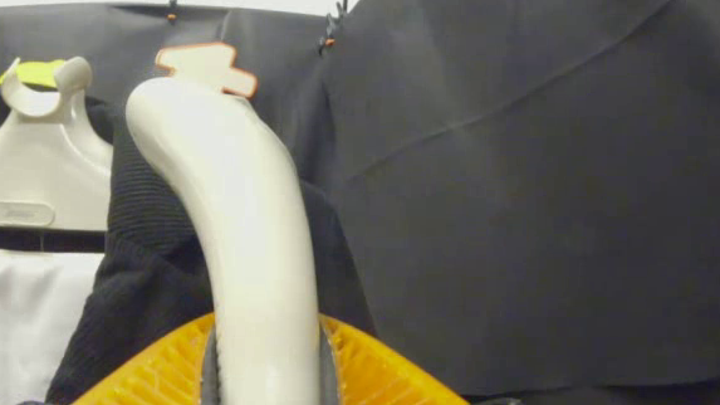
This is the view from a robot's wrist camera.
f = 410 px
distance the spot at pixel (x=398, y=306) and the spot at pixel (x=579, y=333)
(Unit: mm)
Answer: Around 289 millimetres, point to point.
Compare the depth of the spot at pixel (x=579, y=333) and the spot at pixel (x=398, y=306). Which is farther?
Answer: Probably the spot at pixel (x=398, y=306).
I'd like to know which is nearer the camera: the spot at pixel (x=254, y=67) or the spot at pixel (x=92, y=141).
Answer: The spot at pixel (x=92, y=141) is in front.
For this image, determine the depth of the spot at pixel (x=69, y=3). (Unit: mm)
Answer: I'd say 593 millimetres.
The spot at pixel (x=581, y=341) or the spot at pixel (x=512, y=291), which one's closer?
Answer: The spot at pixel (x=581, y=341) is nearer.
